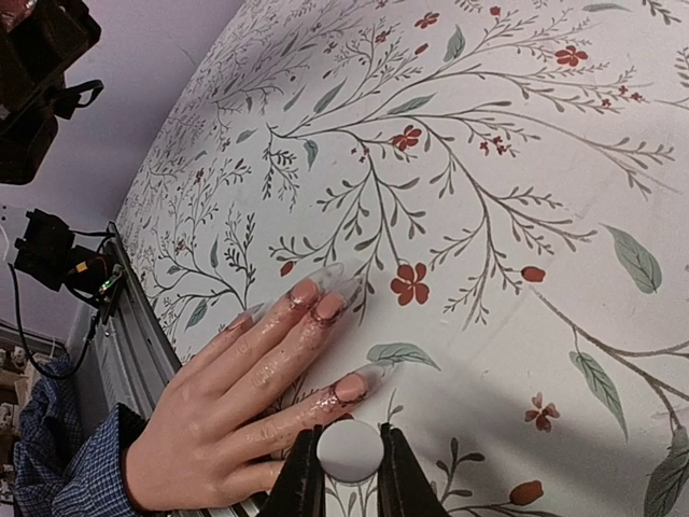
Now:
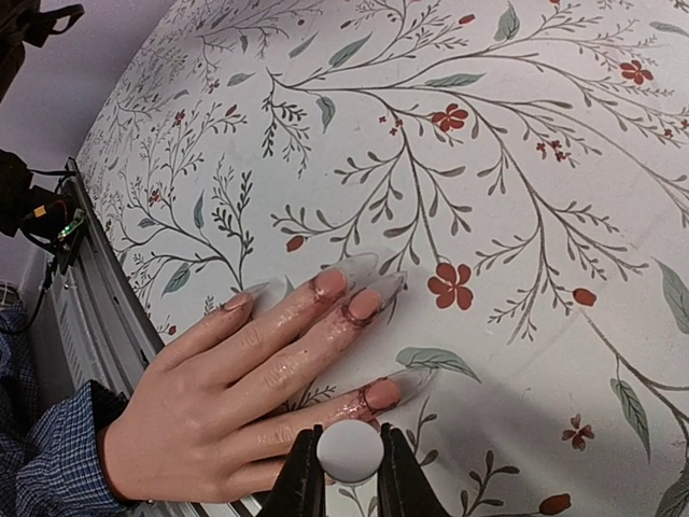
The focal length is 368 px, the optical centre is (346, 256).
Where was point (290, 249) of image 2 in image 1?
[283, 274]
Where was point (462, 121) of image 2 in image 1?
[416, 138]
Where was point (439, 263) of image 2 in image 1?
[400, 265]
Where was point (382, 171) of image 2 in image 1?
[353, 195]
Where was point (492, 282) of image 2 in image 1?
[445, 275]
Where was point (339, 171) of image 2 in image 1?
[320, 201]
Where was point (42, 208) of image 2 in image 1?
[83, 264]
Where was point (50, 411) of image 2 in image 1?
[87, 442]
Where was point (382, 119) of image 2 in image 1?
[353, 150]
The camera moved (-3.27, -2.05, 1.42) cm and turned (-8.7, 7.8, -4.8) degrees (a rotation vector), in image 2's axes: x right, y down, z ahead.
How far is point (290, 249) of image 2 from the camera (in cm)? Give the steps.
Same point in image 1: (283, 274)
Lens distortion: small
With the camera's turn undone = (283, 274) rotated by (8.7, -7.8, 4.8) degrees = (230, 210)
Shift in x = 230 - 290 = -60 px
Pixels from centre = 230 - 346 = -116 px
Depth = (focal length * move right - pixels from centre * move ahead) / shift = (368 * (-3.27) - (-116) * 1.42) / (-60) = (-1203.36 - (-164.72)) / (-60) = -1038.64 / (-60) = 17.3 cm
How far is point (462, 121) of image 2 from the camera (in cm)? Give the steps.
Same point in image 1: (416, 138)
Lens distortion: too large to triangulate
Depth by eye: about 14.5 cm
